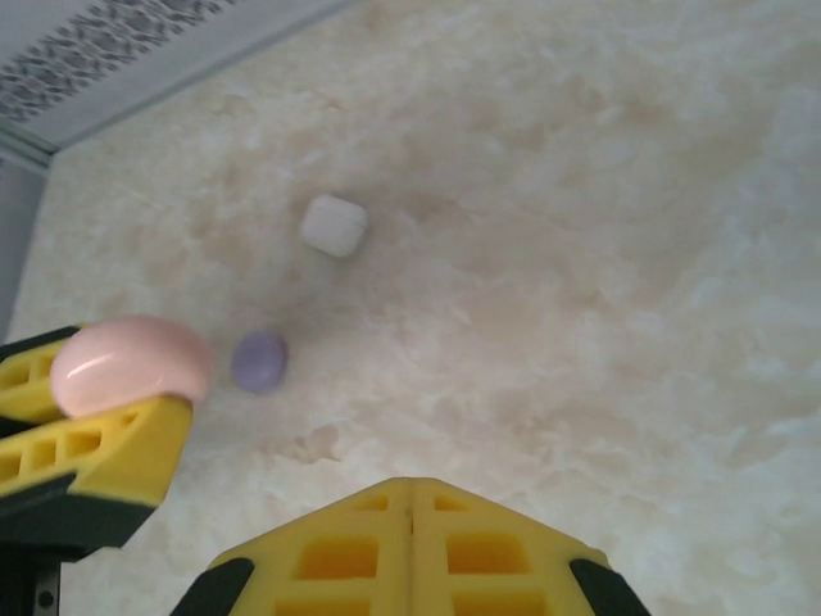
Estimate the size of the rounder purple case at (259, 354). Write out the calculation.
Real size ≈ 5.1 cm
Edge pixels: (259, 330), (259, 393)
Apparent size = 393 - 330 = 63 px
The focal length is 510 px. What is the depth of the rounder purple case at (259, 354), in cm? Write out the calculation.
Distance = focal length * real size / apparent size = 510 * 5.1 / 63 = 41.3 cm
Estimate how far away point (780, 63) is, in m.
0.297
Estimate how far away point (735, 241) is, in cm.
28.2
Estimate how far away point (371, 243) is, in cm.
40.5
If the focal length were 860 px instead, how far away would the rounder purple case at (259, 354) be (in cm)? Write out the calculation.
Distance = focal length * real size / apparent size = 860 * 5.1 / 63 = 69.6 cm
